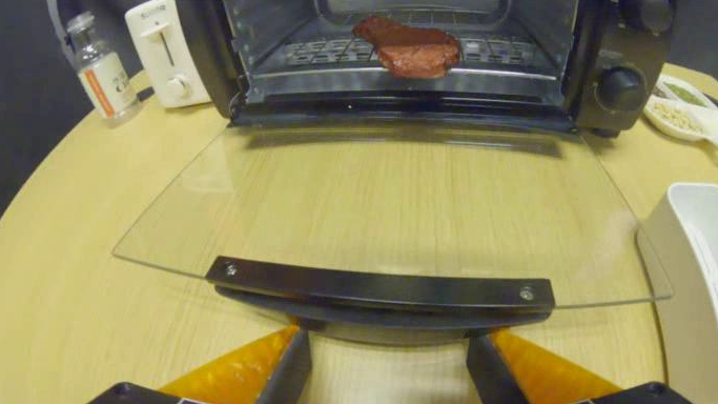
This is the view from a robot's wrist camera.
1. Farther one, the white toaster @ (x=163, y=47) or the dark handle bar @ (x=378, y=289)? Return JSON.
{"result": "white toaster"}
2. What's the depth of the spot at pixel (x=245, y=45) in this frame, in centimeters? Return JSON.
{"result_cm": 23.2}
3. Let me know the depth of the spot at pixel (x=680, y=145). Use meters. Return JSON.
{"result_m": 0.214}
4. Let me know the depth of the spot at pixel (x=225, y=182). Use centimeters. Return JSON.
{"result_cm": 24.5}
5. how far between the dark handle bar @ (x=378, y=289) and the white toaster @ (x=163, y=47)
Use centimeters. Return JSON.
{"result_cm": 34.3}
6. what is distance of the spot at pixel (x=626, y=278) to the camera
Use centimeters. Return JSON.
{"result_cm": 13.8}
